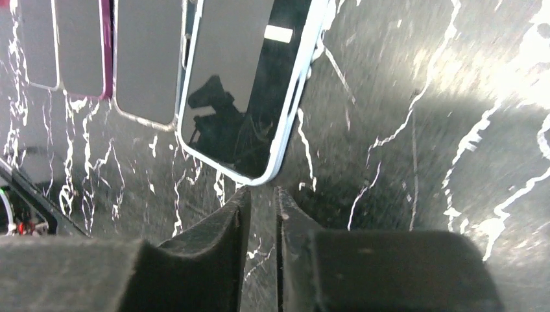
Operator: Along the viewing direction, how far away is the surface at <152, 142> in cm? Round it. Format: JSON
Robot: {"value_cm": 22}
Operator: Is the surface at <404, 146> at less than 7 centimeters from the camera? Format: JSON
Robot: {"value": false}
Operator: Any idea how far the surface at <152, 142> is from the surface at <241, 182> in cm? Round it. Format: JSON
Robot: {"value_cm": 9}
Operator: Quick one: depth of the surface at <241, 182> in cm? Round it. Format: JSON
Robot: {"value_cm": 18}
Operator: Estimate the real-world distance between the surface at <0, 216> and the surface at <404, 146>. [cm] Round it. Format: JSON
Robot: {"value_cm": 47}
